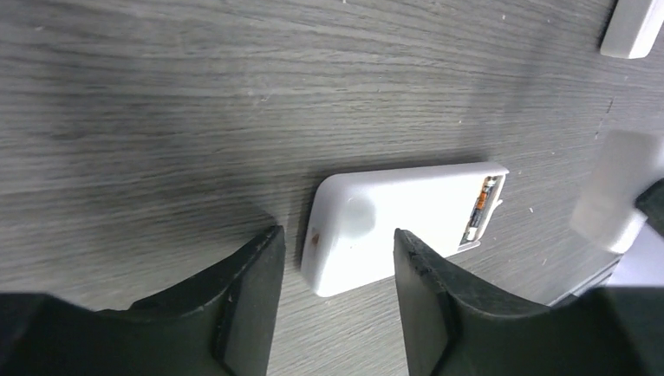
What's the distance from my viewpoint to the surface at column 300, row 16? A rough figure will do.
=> 0.12 meters, roughly.
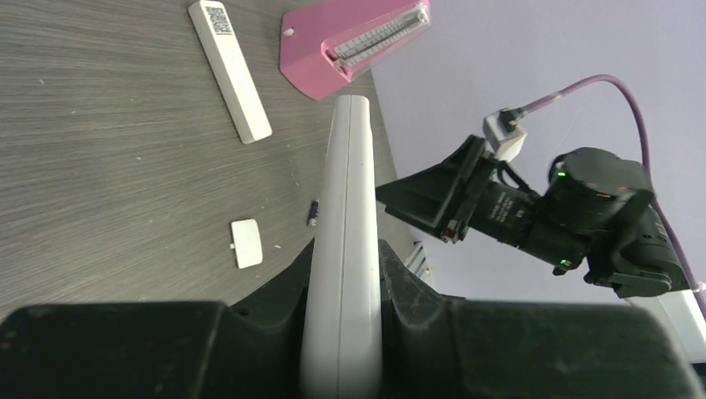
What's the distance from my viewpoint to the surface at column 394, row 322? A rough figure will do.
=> 0.06 meters, roughly.
